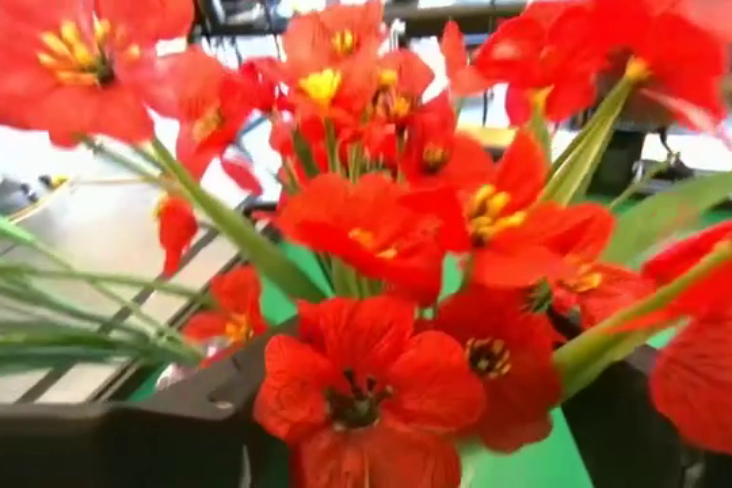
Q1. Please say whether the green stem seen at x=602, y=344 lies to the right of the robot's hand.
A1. yes

